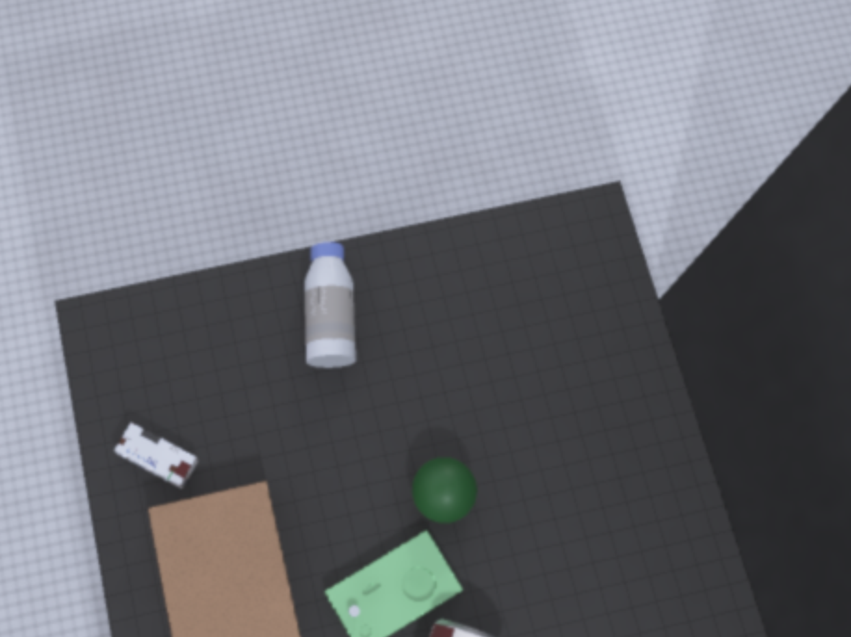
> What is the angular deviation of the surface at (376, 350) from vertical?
90 deg
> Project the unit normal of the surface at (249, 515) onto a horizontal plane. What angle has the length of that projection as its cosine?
90 deg
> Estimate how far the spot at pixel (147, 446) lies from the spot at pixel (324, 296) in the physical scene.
20.7 cm
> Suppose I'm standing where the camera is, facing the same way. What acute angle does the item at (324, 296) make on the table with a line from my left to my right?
87 deg
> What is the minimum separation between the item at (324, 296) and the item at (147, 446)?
13.1 cm
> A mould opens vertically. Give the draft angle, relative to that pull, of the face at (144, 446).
90 deg
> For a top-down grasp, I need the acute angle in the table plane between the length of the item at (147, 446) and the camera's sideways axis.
26 deg
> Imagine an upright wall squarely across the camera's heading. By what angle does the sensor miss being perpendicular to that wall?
17 deg
